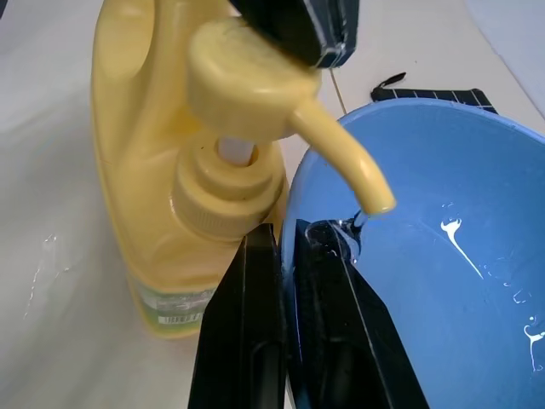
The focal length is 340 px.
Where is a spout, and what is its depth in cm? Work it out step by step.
Pixel: (349, 162)
Opposite edges: (300, 106), (390, 209)
Size in pixels = √((390 − 300)² + (209 − 106)²) = 137 px
Actual size ≈ 2.8 cm
Depth = focal length × actual size ÷ size in pixels = 340 × 2.8 ÷ 137 = 6.9 cm
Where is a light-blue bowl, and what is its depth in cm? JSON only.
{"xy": [442, 255], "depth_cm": 14.7}
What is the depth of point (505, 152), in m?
0.129
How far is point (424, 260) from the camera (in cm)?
14.4
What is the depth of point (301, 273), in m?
0.076
